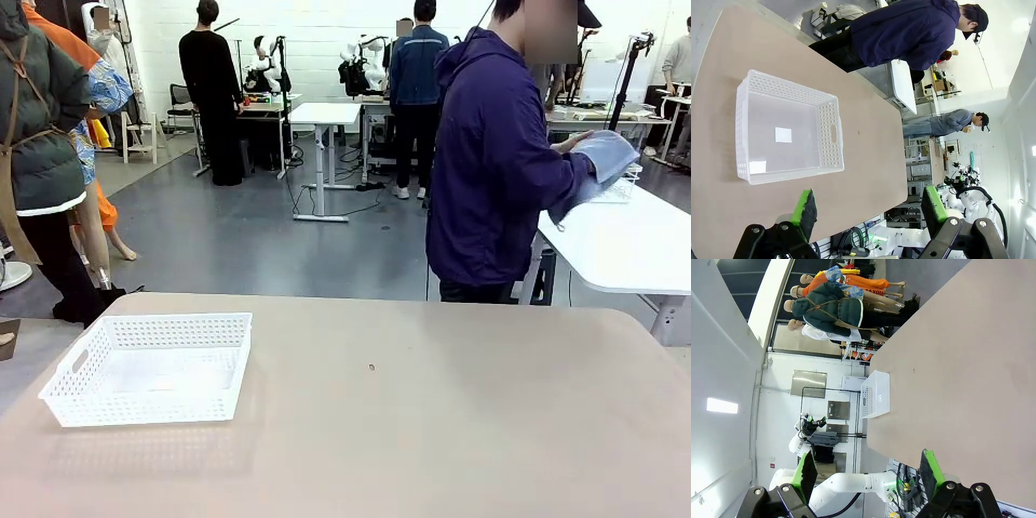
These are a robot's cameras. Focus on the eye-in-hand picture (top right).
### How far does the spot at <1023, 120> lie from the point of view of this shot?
2.7 meters

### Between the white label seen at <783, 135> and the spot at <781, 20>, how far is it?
1.5 meters

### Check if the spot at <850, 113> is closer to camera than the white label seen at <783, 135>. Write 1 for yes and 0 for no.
0

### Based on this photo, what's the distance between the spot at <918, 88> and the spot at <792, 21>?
3.4 meters

